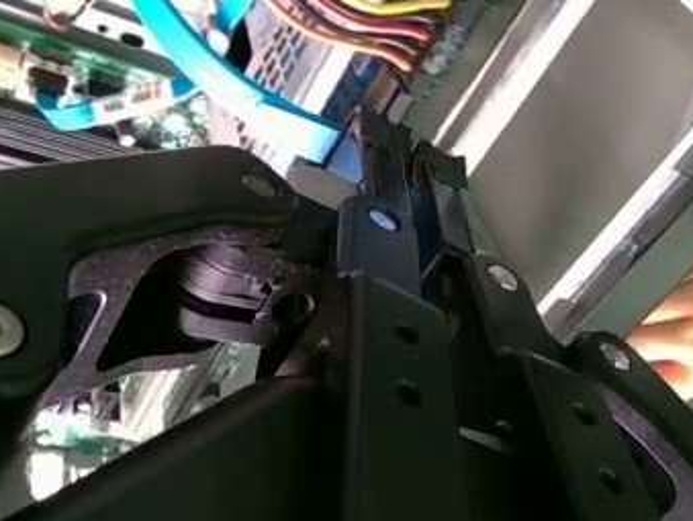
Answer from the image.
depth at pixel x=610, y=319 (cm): 21
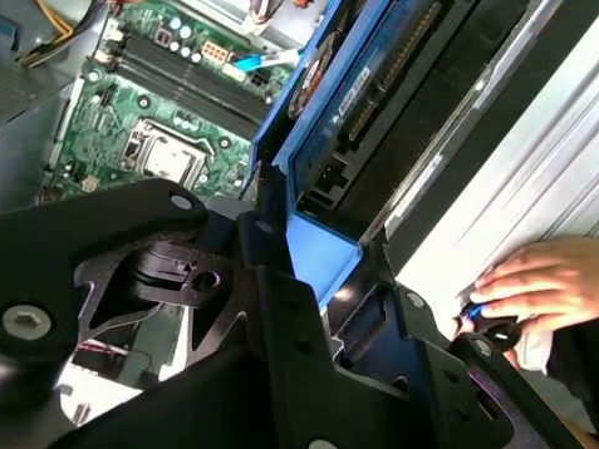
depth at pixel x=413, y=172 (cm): 13
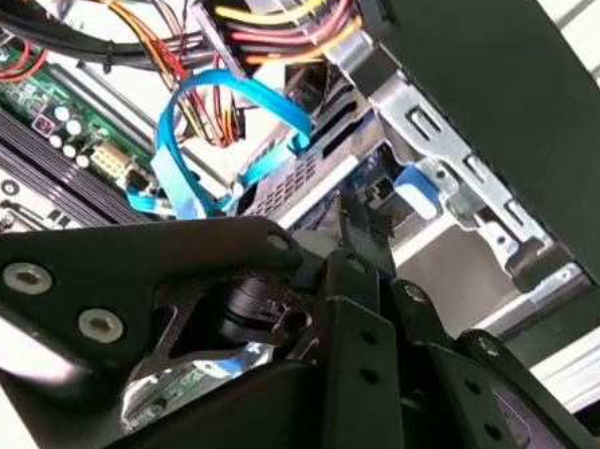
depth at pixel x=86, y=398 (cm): 7
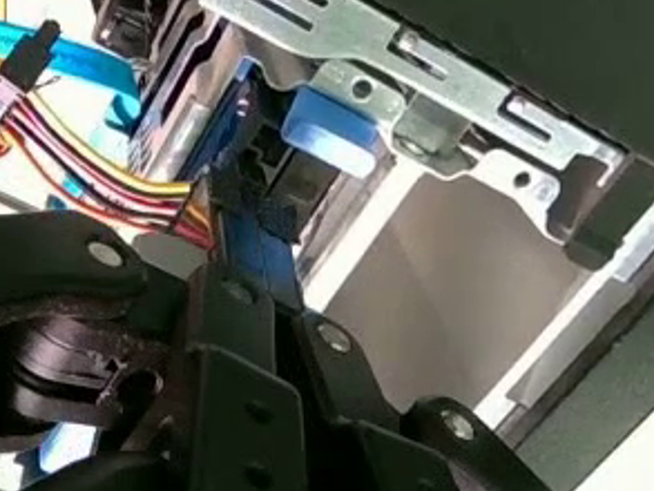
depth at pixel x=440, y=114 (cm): 17
